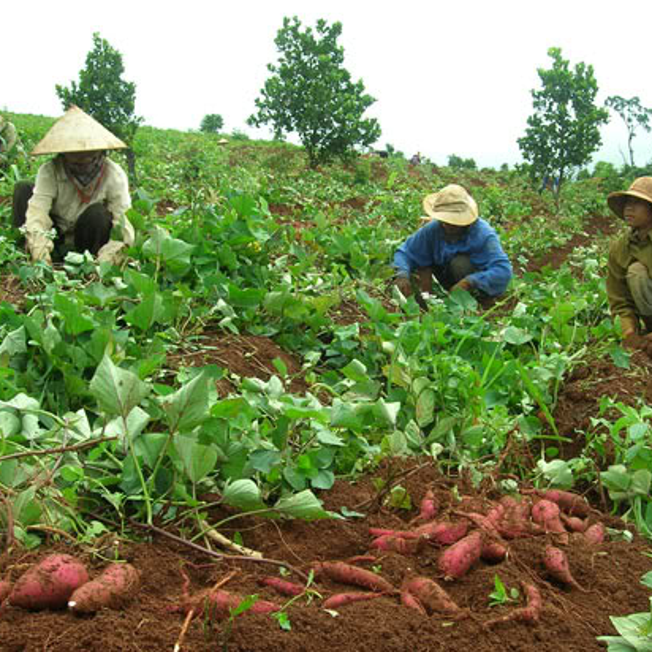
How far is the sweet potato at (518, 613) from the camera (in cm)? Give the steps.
Edges: (530, 582), (488, 628)
Physical size ≈ 12.7 cm
Size in the image = √((530 - 488)² + (628 - 582)²) = 62 px
Focal length ≈ 720 px
Depth = focal length × physical size / size in the image = 720 × 12.7 / 62 = 147.5 cm
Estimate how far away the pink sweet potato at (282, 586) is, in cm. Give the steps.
Edges: (259, 579), (303, 593)
Physical size ≈ 9.8 cm
Size in the image = √((303 - 259)² + (593 - 579)²) = 46 px
Depth = focal length × physical size / size in the image = 720 × 9.8 / 46 = 153.4 cm
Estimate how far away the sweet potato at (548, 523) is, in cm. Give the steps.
Edges: (532, 507), (568, 541)
Physical size ≈ 13.5 cm
Size in the image = √((568 - 532)² + (541 - 507)²) = 50 px
Depth = focal length × physical size / size in the image = 720 × 13.5 / 50 = 194.4 cm
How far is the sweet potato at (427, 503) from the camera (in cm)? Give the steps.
Edges: (429, 489), (427, 520)
Physical size ≈ 8.3 cm
Size in the image = √((429 - 427)² + (520 - 489)²) = 31 px
Depth = focal length × physical size / size in the image = 720 × 8.3 / 31 = 192.8 cm
